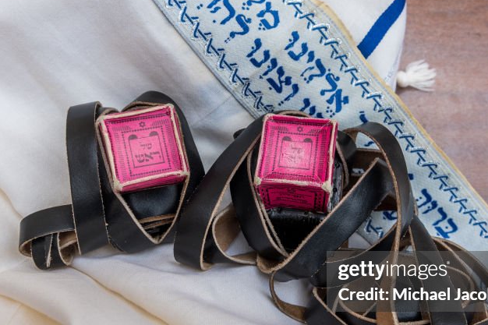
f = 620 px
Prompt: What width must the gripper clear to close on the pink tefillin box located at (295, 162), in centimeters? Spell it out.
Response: Five centimetres

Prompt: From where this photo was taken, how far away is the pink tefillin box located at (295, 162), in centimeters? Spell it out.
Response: Thirty-nine centimetres

